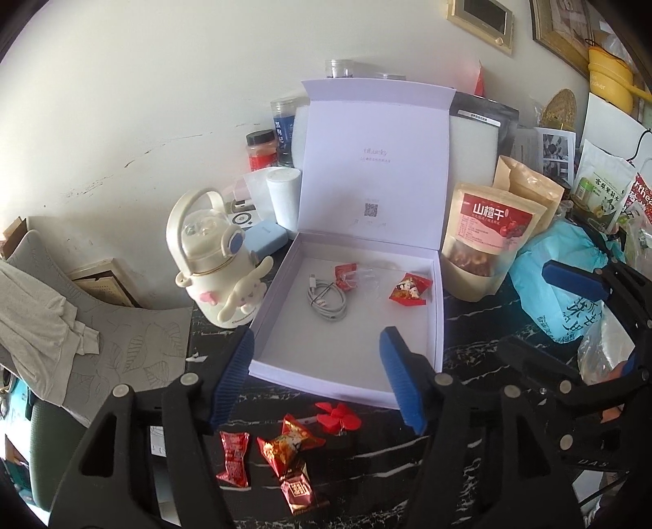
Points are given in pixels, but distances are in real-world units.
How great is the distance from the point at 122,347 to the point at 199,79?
0.785m

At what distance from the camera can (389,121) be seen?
325mm

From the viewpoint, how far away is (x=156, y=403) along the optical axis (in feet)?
0.197

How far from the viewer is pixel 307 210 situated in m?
0.386

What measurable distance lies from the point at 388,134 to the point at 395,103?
0.056 meters

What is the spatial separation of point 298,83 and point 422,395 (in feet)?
1.809

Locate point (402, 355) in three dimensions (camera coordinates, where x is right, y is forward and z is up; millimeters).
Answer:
(34, 91, -38)

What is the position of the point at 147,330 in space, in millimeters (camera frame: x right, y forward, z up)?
(-553, 653, -225)

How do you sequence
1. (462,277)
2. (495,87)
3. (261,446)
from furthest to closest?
(495,87) > (462,277) > (261,446)

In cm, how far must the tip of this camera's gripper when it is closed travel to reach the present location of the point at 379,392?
14.1

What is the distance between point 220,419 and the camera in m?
0.066

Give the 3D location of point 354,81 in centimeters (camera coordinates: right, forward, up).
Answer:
(5.2, 28.6, 25.4)

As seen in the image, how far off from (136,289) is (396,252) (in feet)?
2.847

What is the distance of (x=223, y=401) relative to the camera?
0.073 m

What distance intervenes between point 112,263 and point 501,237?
100.4 centimetres

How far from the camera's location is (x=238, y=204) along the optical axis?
1.748 ft

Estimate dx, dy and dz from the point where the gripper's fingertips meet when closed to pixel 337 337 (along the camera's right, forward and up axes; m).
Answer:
(0.026, 0.193, -0.066)

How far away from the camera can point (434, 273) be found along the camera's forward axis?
0.344 m

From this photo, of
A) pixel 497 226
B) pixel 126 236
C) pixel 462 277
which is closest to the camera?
pixel 497 226

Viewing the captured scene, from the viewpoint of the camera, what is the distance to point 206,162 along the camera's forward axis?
0.509m

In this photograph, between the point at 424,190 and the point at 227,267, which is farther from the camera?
the point at 424,190

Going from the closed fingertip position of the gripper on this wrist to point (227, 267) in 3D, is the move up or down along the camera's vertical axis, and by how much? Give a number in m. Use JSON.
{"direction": "up", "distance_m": 0.028}

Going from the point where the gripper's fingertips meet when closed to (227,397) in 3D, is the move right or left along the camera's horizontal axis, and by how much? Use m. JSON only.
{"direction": "left", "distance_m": 0.032}

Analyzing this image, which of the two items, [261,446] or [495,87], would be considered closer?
[261,446]

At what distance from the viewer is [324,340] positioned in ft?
1.055

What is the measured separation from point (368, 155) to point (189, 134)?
1.314 ft

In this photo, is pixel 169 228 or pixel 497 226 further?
pixel 497 226
